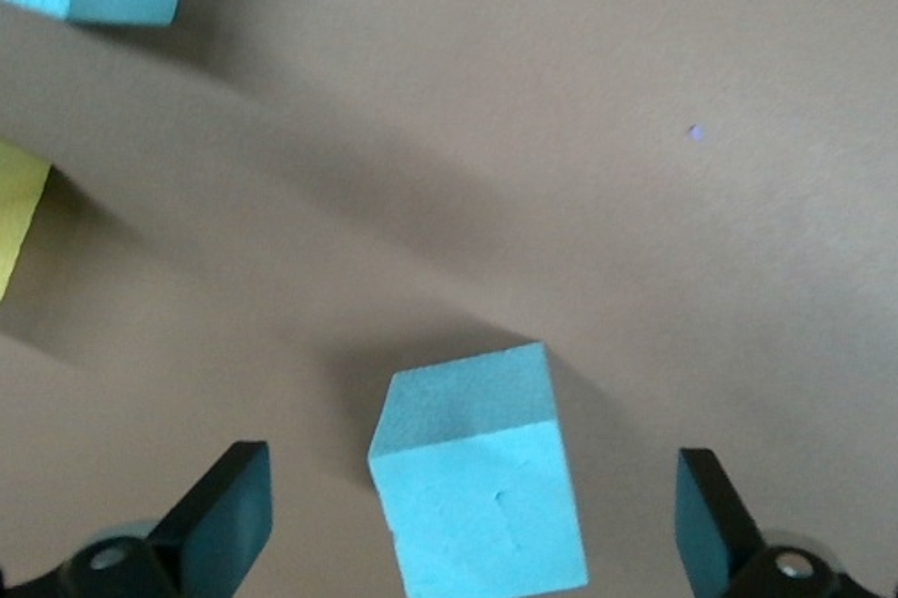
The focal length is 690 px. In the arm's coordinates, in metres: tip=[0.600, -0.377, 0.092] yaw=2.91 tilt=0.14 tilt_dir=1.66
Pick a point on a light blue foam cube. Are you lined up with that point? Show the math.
Light blue foam cube: at (466, 454)
Going straight down, the gripper lands at: (478, 330)
Gap right in the picture ≈ -0.003 m
Gap up in the picture ≈ -0.016 m
Picture right, in the arm's axes = (cos(yaw), sin(yaw)) = (cos(2.91), sin(2.91)) = (-0.973, 0.230)
Picture up, in the arm's axes = (-sin(yaw), cos(yaw)) = (-0.230, -0.973)
Move = gap right × picture right + gap up × picture up = -0.003 × (-0.973, 0.230) + (-0.016) × (-0.230, -0.973) = (0.007, 0.015) m
Target = tip + move = (0.600, -0.377) + (0.007, 0.015) = (0.607, -0.362) m
Length of the move = √(0.007² + 0.015²) = 0.017 m
Lined up (within 0.02 m)? 0.017 < 0.02, so yes
